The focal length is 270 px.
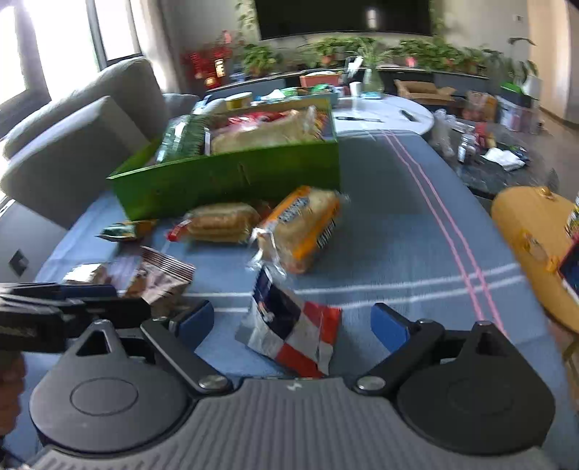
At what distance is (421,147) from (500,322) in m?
0.279

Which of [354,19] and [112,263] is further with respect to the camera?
[354,19]

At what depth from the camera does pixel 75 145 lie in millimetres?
385

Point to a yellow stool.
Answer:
[532, 239]

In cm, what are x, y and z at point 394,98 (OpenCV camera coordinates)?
(41.3, -57.1, 92.6)

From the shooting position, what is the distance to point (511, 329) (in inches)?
5.08

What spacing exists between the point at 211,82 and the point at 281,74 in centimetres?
59.8

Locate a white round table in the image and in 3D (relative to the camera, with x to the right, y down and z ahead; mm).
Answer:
[384, 112], at (304, -425, 791)

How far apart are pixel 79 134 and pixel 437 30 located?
9.101 feet

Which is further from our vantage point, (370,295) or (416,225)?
(416,225)

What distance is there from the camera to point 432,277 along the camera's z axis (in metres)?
0.177

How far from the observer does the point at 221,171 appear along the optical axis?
250mm

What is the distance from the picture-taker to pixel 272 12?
1.651 m

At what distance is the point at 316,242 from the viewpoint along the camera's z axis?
200 millimetres

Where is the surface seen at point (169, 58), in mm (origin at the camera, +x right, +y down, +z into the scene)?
(-1007, -1473, 1647)

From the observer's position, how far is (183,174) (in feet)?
0.837

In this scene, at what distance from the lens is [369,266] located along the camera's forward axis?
0.196 meters

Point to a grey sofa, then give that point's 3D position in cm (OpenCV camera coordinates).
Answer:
[83,127], at (-39.0, -21.0, 35.3)

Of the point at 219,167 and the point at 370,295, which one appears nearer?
the point at 370,295

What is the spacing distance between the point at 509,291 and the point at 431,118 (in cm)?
77.1
